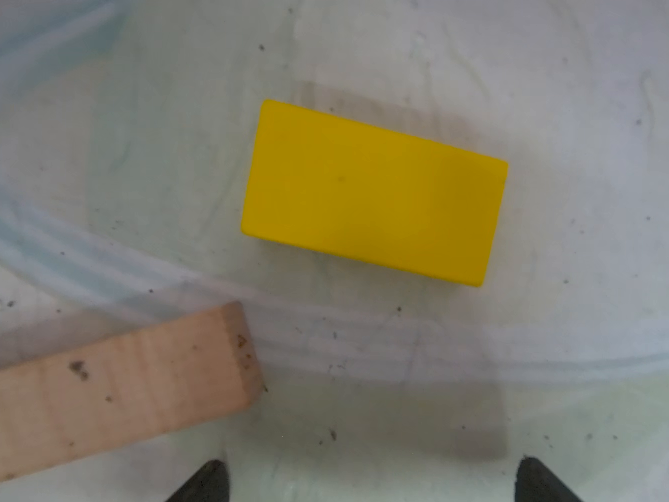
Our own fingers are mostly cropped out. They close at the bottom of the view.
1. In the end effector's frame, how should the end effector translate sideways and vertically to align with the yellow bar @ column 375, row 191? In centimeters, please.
Go 0.1 centimeters right and 7.1 centimeters up.
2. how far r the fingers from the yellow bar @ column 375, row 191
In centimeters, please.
I'd put it at 7.4 centimeters.
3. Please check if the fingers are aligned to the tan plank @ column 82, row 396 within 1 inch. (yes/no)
no
